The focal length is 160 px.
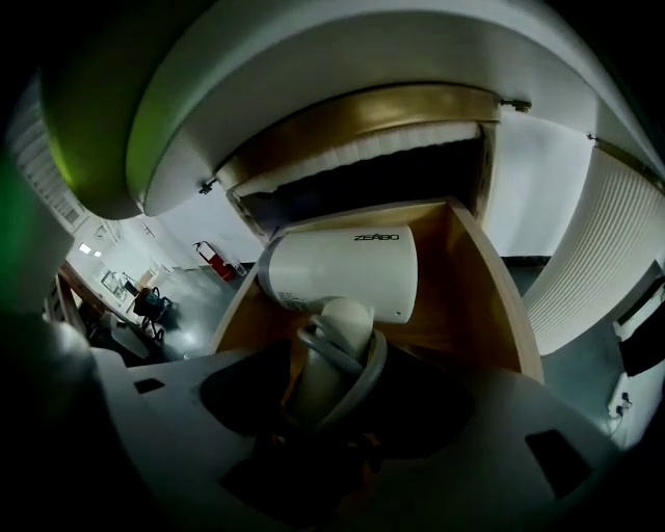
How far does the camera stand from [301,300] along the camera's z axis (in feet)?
0.32

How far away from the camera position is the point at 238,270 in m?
1.31

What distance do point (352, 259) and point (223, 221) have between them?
1.20m

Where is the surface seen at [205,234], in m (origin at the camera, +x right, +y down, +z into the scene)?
(-1.094, -0.265, 1.143)

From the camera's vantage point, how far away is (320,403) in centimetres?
6.2

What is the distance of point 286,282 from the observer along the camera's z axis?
0.10 m

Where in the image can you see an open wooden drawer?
(488, 300)

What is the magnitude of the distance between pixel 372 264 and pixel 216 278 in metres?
1.85

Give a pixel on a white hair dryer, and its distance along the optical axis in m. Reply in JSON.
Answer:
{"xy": [339, 274], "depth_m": 0.086}

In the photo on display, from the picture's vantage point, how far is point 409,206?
0.13 meters

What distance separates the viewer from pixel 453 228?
0.391 feet

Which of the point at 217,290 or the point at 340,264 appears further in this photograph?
the point at 217,290

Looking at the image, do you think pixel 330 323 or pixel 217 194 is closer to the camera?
pixel 330 323

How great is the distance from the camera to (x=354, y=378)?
0.07 meters

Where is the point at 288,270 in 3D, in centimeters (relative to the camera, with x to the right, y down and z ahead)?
(-2.6, 0.4, 9.6)

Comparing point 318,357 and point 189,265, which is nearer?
point 318,357

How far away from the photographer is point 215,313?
111.5cm

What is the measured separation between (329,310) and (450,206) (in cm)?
13.7

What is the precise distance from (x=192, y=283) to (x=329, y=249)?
234.4 centimetres
